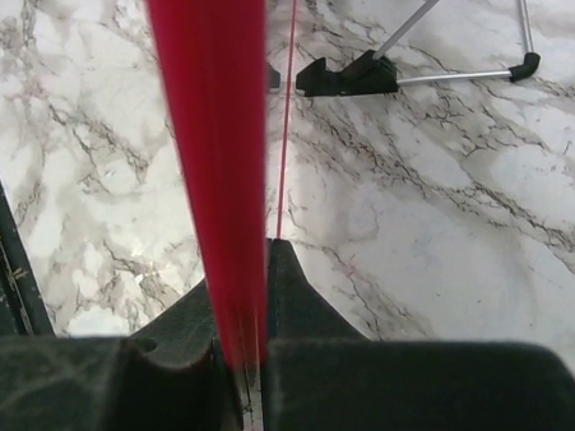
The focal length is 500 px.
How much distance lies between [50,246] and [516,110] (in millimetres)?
358

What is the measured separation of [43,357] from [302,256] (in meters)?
0.308

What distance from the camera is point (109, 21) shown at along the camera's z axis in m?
0.456

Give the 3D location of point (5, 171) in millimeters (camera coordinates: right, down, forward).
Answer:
(-242, -38, 422)

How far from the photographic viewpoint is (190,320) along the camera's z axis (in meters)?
0.088

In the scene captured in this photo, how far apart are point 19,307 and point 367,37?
0.339m

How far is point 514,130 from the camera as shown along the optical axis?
336 mm

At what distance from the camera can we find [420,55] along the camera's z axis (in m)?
0.371

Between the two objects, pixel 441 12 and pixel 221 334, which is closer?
pixel 221 334

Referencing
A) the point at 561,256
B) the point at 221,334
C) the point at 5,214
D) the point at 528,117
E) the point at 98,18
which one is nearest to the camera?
the point at 221,334

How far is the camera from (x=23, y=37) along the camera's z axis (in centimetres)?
47.4

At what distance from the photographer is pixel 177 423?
5.2 cm

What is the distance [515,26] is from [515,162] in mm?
112

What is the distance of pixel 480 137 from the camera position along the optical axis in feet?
1.116

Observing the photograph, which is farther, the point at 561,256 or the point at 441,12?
the point at 441,12

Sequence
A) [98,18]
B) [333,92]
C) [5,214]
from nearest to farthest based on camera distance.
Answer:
[333,92] < [5,214] < [98,18]

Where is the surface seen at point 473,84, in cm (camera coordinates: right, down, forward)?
(13.3, -9.4, 35.4)

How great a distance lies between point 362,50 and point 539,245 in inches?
7.54

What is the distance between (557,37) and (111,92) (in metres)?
0.356

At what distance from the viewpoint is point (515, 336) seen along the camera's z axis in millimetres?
296

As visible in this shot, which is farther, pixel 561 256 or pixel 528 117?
pixel 528 117

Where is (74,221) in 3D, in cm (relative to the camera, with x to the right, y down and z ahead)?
(-16.7, 0.4, 39.0)

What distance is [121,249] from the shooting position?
372 mm
